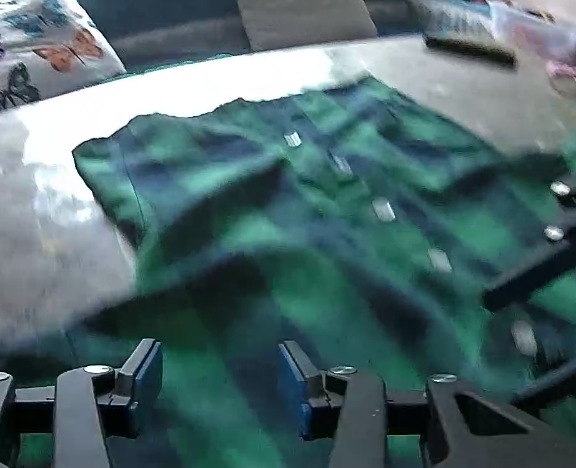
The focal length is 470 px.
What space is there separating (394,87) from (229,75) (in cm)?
20.8

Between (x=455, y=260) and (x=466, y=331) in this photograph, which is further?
(x=455, y=260)

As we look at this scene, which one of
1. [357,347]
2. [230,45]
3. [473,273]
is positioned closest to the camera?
[357,347]

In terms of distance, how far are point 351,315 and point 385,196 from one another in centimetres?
12.4

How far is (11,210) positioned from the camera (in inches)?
13.10

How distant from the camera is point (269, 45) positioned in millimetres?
1809

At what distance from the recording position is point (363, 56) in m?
0.640

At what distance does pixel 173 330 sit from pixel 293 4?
1869 millimetres

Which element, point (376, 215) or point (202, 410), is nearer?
point (202, 410)

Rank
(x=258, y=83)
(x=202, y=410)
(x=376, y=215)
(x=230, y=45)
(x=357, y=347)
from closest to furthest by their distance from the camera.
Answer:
(x=202, y=410) → (x=357, y=347) → (x=376, y=215) → (x=258, y=83) → (x=230, y=45)

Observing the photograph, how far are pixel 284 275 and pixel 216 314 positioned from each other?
0.046m

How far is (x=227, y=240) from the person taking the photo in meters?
0.296

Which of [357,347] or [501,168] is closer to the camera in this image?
[357,347]

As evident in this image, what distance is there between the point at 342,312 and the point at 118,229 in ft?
0.556

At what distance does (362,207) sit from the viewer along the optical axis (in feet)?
1.079

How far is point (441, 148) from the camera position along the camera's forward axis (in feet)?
1.354

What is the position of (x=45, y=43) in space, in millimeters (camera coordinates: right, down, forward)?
(-805, -660, 1333)

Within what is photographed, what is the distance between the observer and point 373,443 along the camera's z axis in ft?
0.253

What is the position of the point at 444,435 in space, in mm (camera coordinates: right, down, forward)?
(30, 37, 78)

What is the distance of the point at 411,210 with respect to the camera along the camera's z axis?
12.84 inches

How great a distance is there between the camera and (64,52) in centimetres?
135.8

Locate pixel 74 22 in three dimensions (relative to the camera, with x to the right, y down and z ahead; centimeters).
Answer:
(-73.0, -75.7, 139.8)

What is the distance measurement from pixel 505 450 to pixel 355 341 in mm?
162
